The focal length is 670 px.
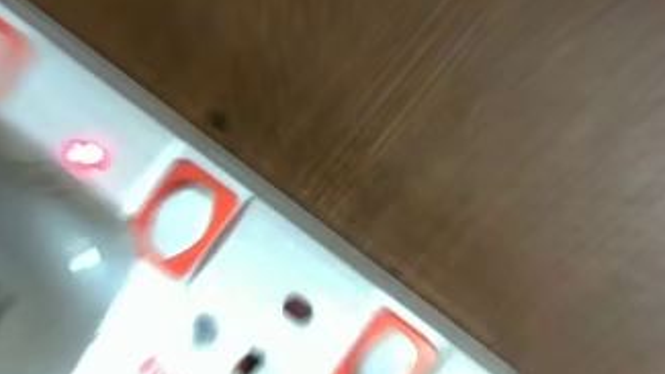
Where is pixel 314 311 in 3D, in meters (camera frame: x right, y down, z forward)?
(-0.004, 0.027, 0.142)

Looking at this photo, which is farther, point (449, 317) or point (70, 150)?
point (449, 317)

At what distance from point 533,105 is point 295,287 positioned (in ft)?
0.222

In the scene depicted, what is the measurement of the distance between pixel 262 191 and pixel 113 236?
34mm

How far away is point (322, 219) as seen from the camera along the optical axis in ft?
0.537

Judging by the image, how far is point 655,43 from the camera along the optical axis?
6.20 inches

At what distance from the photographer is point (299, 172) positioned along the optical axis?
160mm

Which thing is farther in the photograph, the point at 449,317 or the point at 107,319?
the point at 449,317

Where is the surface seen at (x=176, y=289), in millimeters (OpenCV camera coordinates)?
(-33, 22, 137)

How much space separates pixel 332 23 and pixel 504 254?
69 mm

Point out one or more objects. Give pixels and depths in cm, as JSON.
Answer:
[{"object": "small red light glows", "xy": [78, 158], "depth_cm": 13.0}, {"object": "strip", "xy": [105, 313], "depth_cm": 12.9}]

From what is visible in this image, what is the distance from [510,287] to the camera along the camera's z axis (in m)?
0.171

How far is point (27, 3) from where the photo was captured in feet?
0.470

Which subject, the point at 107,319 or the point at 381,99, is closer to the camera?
the point at 107,319

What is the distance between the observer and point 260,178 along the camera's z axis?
156 mm

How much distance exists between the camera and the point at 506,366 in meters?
0.172

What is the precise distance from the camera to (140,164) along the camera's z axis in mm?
132

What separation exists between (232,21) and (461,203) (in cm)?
6.8
